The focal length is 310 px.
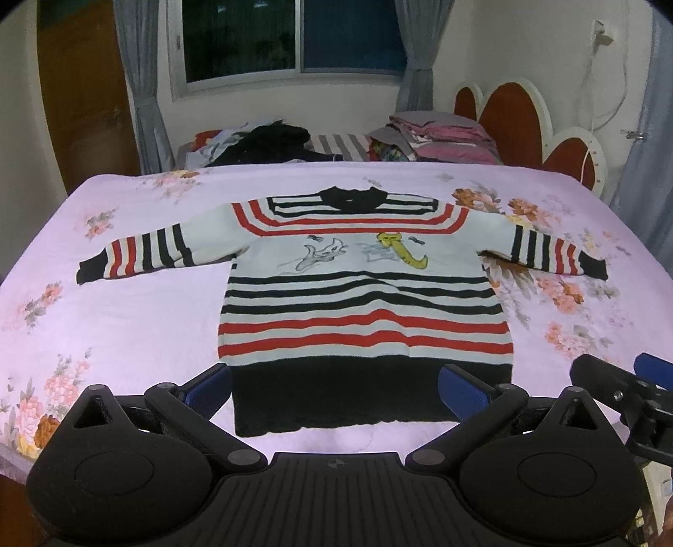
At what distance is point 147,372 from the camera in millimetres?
357

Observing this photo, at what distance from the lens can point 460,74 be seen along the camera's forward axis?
69.18 inches

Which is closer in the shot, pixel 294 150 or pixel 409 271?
pixel 409 271

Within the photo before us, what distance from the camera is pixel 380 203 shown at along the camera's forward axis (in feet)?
2.23

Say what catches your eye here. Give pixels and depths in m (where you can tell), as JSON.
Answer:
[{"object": "white cord", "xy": [592, 105]}, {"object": "wide bed", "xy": [125, 303], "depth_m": 0.440}]

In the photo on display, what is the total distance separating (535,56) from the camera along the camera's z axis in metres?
1.06

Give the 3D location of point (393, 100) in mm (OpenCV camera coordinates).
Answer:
(391, -1345, 1918)

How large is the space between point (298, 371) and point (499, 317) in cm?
30.9

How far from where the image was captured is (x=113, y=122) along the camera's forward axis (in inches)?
62.81

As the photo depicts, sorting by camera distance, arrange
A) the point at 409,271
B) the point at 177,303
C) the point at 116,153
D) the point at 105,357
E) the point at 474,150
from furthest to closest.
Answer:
the point at 116,153, the point at 474,150, the point at 409,271, the point at 177,303, the point at 105,357

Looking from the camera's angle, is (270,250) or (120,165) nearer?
(270,250)

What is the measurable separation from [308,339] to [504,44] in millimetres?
2060

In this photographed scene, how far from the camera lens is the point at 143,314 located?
42.8cm

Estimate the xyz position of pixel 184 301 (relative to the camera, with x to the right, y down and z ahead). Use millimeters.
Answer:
(-242, 17, 457)

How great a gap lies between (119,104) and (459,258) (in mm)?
2383

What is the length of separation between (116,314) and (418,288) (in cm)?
49.5

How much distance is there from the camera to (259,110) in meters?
1.85

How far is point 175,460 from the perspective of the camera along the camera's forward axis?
0.05 metres
